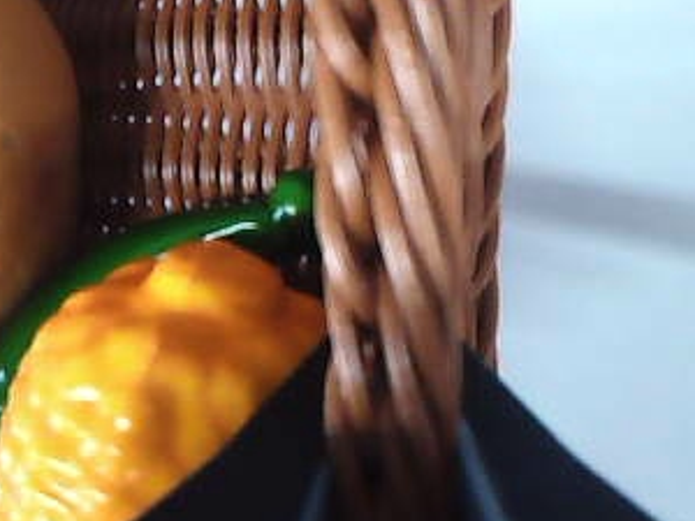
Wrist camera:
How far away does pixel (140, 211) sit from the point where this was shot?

20.7 cm

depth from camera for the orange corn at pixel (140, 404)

14.2 cm

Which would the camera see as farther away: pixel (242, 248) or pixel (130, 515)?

Pixel (242, 248)

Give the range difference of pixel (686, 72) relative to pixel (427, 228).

12.5 cm

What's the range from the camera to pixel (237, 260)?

15.9 cm

